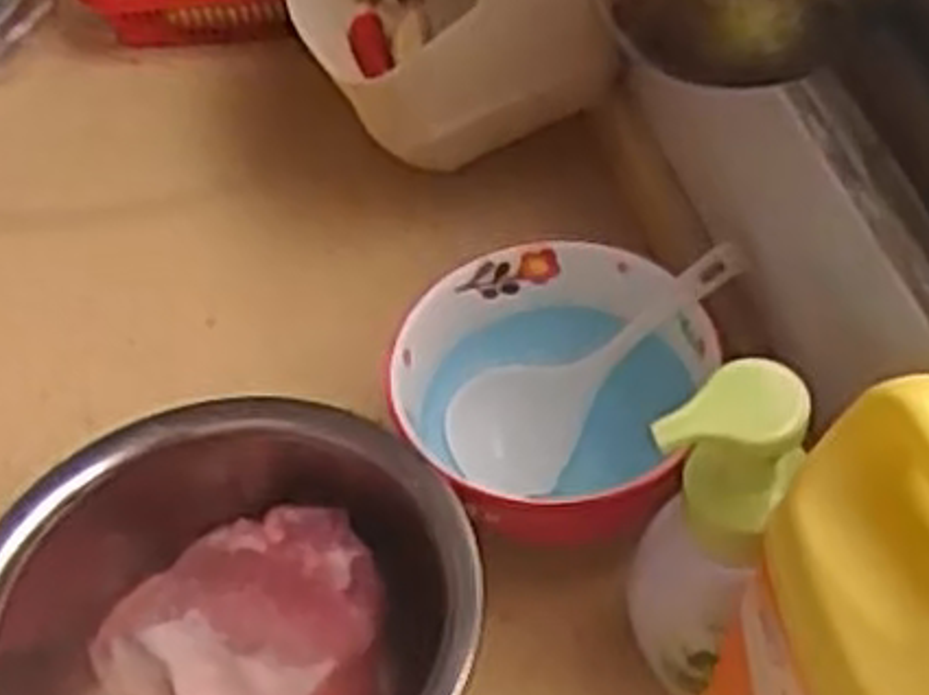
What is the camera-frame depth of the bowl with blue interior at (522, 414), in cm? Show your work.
Edges: (388, 355), (723, 355)
Physical span parallel to the image plane ≈ 14.6 cm
Span in pixels = 723 - 388 = 335 px
Focal length ≈ 1490 px
Distance = focal length · physical span / span in pixels = 1490 · 14.6 / 335 = 64.9 cm
